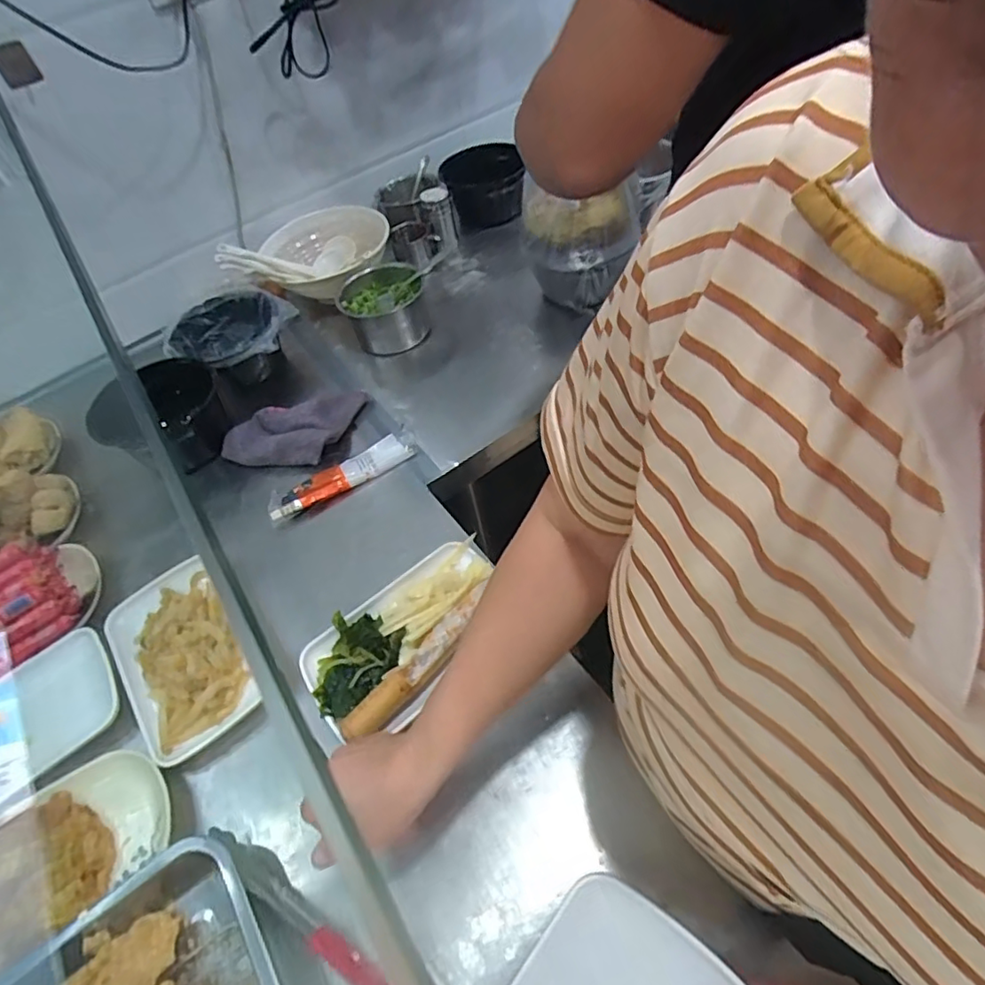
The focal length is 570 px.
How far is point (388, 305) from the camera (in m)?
0.867
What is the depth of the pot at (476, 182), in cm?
109.2
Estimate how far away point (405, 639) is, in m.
0.550
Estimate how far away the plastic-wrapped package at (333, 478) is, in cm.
72.7
